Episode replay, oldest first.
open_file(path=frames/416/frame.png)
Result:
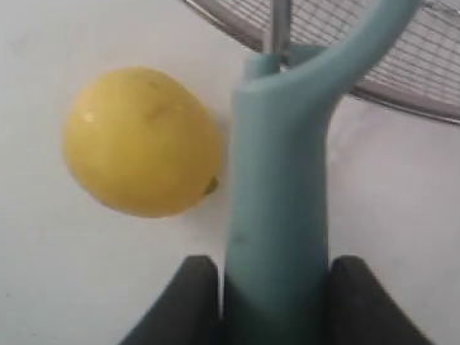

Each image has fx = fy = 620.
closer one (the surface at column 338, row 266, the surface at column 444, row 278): surface at column 338, row 266
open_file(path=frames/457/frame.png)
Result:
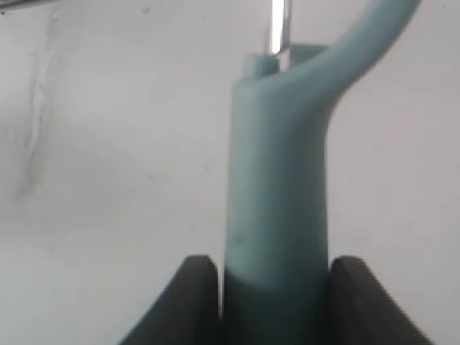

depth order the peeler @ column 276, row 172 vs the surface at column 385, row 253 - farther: surface at column 385, row 253
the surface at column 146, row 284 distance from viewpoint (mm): 279
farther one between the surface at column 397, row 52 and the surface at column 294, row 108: surface at column 397, row 52
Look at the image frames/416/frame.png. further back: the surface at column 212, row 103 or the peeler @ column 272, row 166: surface at column 212, row 103
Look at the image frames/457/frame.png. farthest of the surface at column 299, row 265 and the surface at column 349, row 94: surface at column 349, row 94
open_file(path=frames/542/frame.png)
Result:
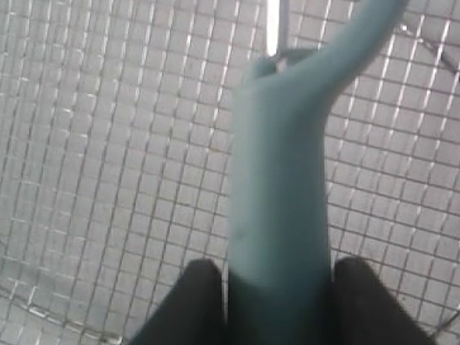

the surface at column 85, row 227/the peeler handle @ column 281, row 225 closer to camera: peeler handle @ column 281, row 225
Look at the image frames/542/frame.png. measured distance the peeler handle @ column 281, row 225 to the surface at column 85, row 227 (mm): 106
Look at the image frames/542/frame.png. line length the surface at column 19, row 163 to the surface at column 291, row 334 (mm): 127
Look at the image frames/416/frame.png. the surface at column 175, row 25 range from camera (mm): 276
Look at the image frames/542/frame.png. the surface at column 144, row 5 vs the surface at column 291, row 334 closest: surface at column 291, row 334
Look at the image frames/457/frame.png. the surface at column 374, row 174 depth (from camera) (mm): 263
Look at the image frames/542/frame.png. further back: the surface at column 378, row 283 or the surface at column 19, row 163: surface at column 19, row 163
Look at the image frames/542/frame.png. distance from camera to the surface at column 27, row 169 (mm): 199
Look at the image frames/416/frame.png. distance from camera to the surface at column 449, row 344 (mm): 283
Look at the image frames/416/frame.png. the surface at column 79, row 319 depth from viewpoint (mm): 301
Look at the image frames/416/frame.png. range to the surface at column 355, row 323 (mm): 93
